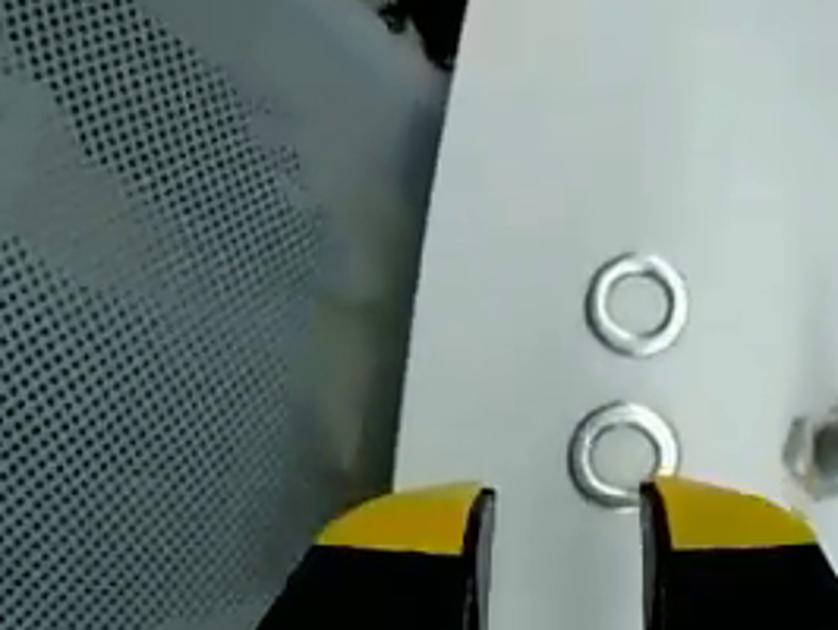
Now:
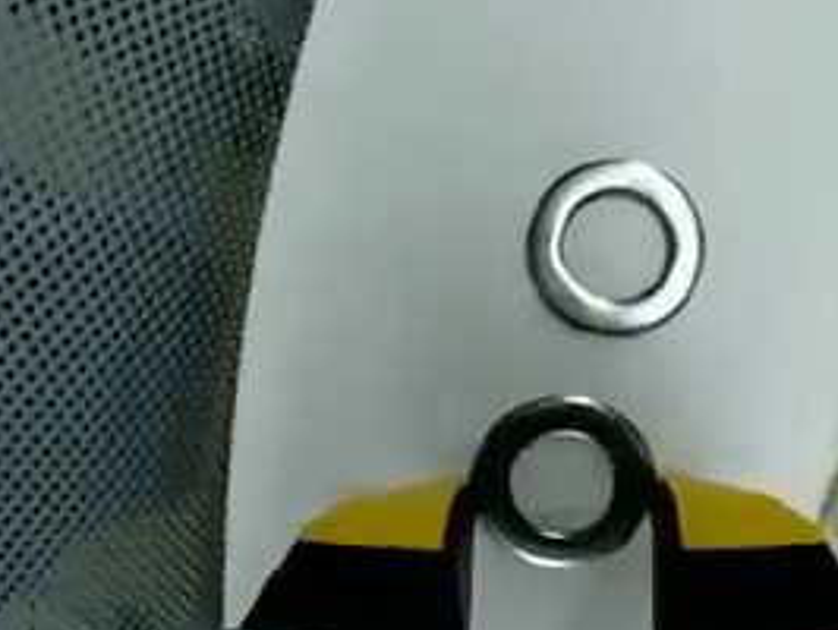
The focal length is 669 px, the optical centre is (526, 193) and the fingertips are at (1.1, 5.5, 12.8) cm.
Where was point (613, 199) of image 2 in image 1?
[634, 276]
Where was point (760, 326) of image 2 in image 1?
[732, 345]
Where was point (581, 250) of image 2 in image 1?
[617, 308]
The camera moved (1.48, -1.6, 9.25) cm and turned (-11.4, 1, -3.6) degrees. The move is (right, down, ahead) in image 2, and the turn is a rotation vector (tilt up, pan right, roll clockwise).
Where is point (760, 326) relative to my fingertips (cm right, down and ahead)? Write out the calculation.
Same point in image 1: (732, 345)
Lens distortion: small
With the camera's turn undone = (732, 345) rotated by (11.4, -1, 3.6) degrees = (709, 221)
Parallax in y = 221 - 326 = -105 px
Pixels from centre = 221 - 193 = 28 px
Depth = (focal length * move down - pixels from centre * move ahead) / parallax = (669 * (-1.6) - 28 * 9.25) / (-105) = (-1070.4 - 259) / (-105) = -1329.4 / (-105) = 12.7 cm
Right of the camera: about 4.7 cm
Down from the camera: about 2.7 cm
From the fingertips = (right, down, depth) - fingertips = (4.7, 2.7, 12.7) - (1.1, 5.5, 12.8) = (3.6, -2.8, -0.1) cm
Between the fingers? no
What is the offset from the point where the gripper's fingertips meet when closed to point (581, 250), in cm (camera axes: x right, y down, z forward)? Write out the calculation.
Same point in image 1: (617, 308)
Lens distortion: small
With the camera's turn undone = (617, 308) rotated by (11.4, -1, 3.6) degrees = (601, 179)
Parallax in y = 179 - 250 = -71 px
Pixels from centre = 179 - 193 = -14 px
Depth = (focal length * move down - pixels from centre * move ahead) / parallax = (669 * (-1.6) - (-14) * 9.25) / (-71) = (-1070.4 - (-129.5)) / (-71) = -940.9 / (-71) = 13.3 cm
Right of the camera = (x - centre x) * depth / focal length = (581 - 526) * 13.3 / 669 = 1.1 cm
Down from the camera = (y - centre y) * depth / focal length = (250 - 193) * 13.3 / 669 = 1.1 cm
From the fingertips = (right, down, depth) - fingertips = (1.1, 1.1, 13.3) - (1.1, 5.5, 12.8) = (0.0, -4.4, 0.5) cm
Between the fingers? no
